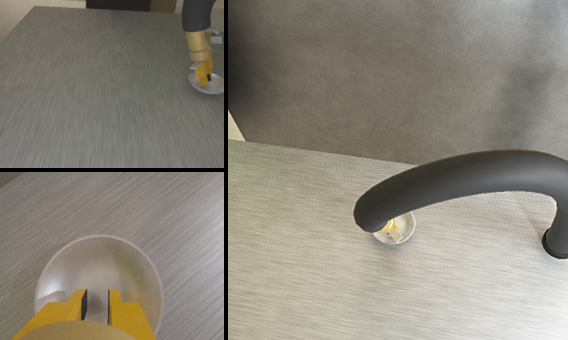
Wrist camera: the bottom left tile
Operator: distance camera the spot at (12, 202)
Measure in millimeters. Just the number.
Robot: 214
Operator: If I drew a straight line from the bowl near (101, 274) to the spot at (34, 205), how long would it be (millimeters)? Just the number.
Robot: 141
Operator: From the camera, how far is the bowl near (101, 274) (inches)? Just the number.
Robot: 6.6
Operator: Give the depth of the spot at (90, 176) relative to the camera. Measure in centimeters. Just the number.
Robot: 21.1
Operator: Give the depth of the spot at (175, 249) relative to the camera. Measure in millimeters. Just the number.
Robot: 170
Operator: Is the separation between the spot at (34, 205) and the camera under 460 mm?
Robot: yes
